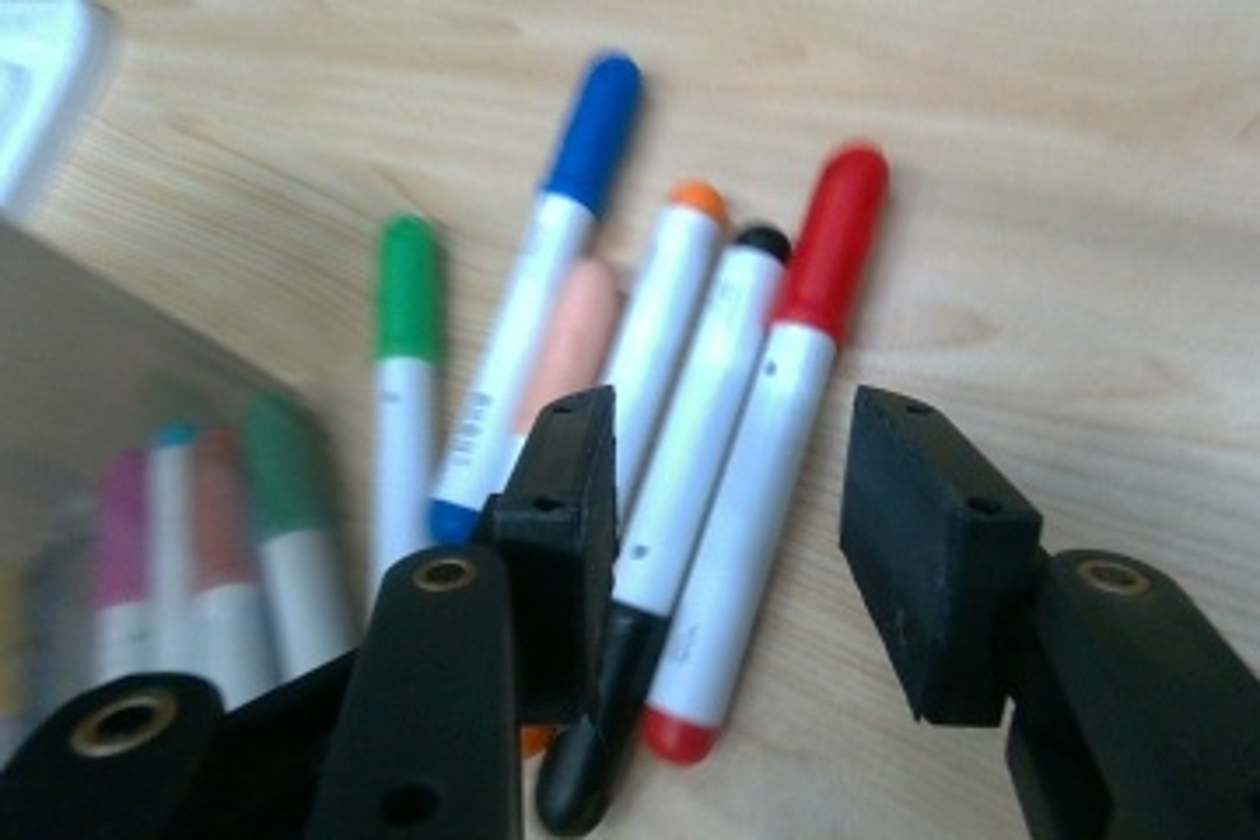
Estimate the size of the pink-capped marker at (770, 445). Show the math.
Physical size ≈ 13.4 cm
Edge pixels: (668, 760), (868, 148)
Size in the image = √((868 - 668)² + (760 - 148)²) = 644 px
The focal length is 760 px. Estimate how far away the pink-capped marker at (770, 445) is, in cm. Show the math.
Distance = focal length · physical size / size in the image = 760 · 13.4 / 644 = 15.8 cm
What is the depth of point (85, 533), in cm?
20.6
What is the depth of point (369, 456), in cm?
20.8
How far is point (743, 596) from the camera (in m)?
0.15
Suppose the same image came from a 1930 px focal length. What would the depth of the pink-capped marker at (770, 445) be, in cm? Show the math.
Distance = focal length · physical size / size in the image = 1930 · 13.4 / 644 = 40.2 cm
